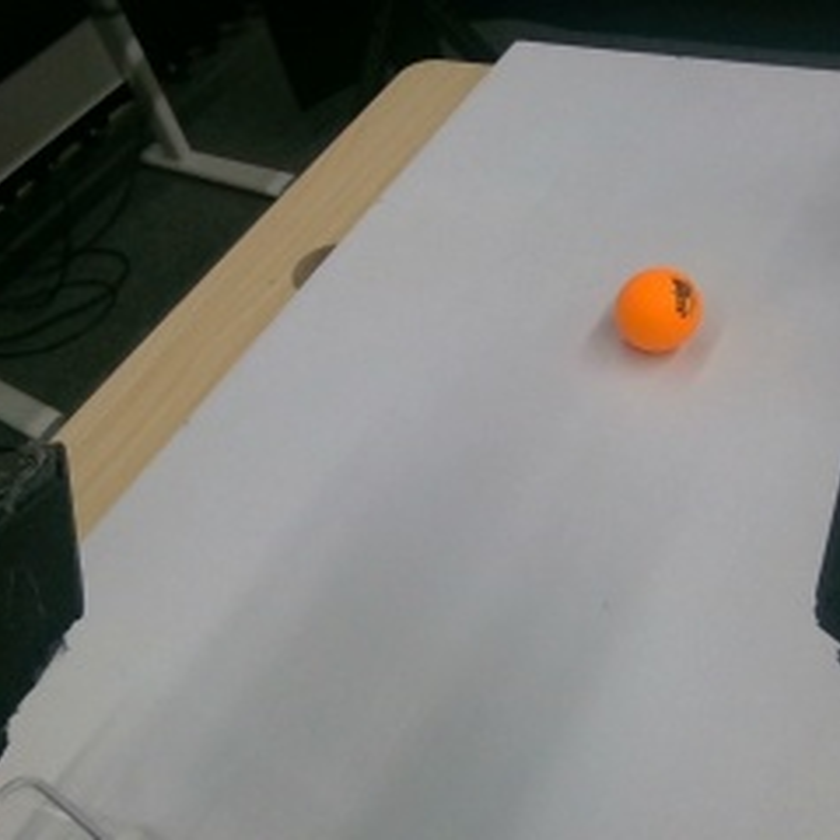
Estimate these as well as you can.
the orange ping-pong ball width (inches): 1.6
